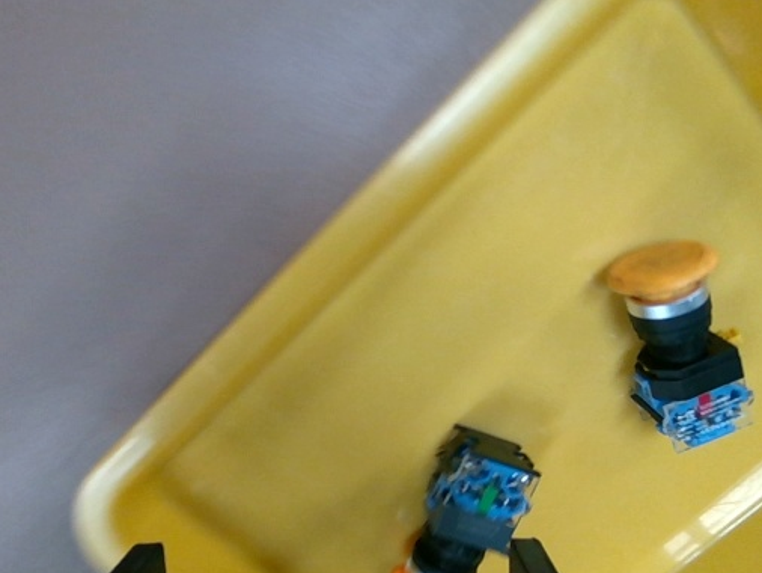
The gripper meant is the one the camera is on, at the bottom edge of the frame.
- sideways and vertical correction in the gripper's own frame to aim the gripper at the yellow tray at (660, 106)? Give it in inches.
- right by 4.6 in, then up by 5.5 in
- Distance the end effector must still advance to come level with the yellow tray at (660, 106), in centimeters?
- 6.9 cm
